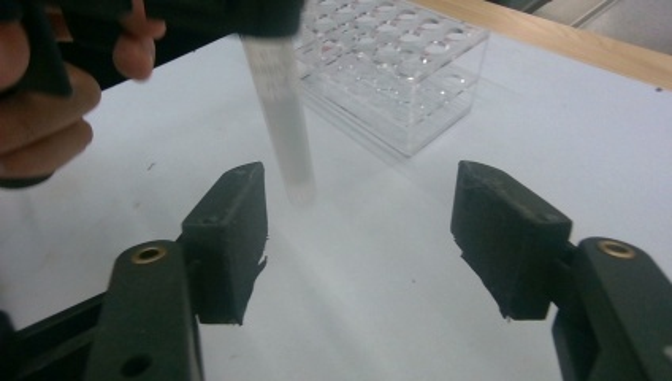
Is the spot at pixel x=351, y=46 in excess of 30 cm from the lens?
no

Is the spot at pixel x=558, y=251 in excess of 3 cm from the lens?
yes

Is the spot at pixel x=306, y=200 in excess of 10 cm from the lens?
yes

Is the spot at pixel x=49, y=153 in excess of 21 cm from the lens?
no

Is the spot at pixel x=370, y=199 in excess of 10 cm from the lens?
yes

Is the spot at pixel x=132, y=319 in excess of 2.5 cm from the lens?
yes

